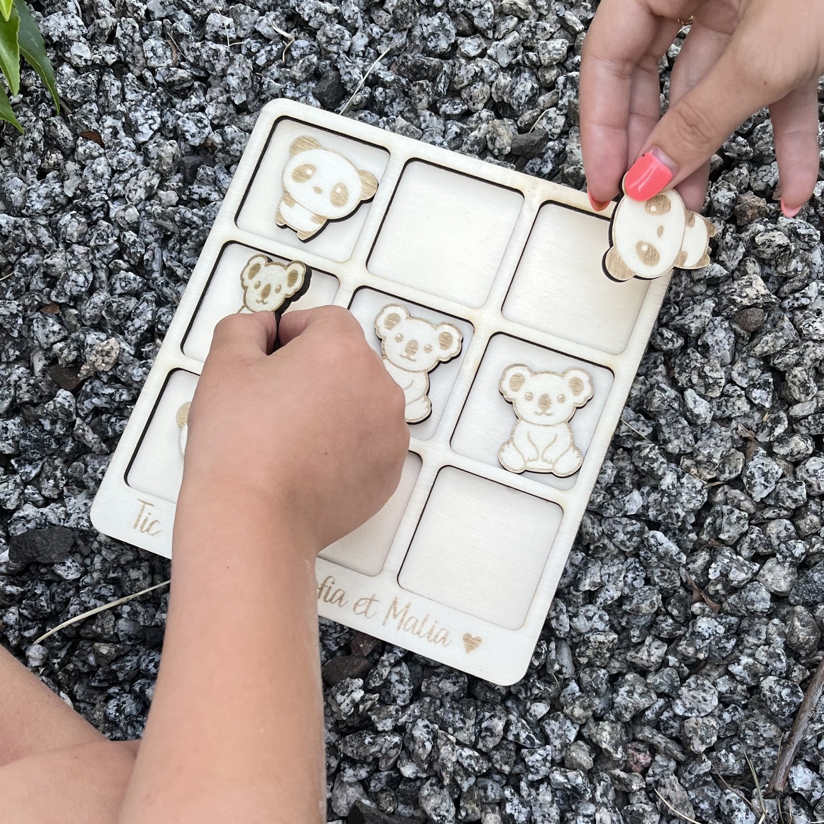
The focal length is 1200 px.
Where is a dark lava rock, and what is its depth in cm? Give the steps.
Location: (41, 545)
Edges: (8, 552), (73, 540)
Span in pixels = √((73 − 8)² + (552 − 540)²) = 66 px
Physical span ≈ 2.3 cm
Depth = focal length × physical span ÷ span in pixels = 1200 × 2.3 ÷ 66 = 41.8 cm
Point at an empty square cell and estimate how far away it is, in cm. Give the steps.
Location: (481, 547)
Edges: (398, 577), (559, 519)
Span in pixels = √((559 − 398)² + (577 − 519)²) = 171 px
Physical span ≈ 5.6 cm
Depth = focal length × physical span ÷ span in pixels = 1200 × 5.6 ÷ 171 = 39.3 cm
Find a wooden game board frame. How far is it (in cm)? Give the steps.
Location: (434, 454)
Edges: (326, 112), (458, 668)
Span in pixels = √((458 − 326)² + (668 − 112)²) = 571 px
Physical span ≈ 18.9 cm
Depth = focal length × physical span ÷ span in pixels = 1200 × 18.9 ÷ 571 = 39.7 cm
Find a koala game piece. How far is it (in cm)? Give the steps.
Location: (414, 354)
Edges: (401, 305), (425, 419)
Span in pixels = √((425 − 401)² + (419 − 305)²) = 116 px
Physical span ≈ 3.9 cm
Depth = focal length × physical span ÷ span in pixels = 1200 × 3.9 ÷ 116 = 40.3 cm
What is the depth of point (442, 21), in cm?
43.8
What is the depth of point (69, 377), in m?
0.426
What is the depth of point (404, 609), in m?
0.390
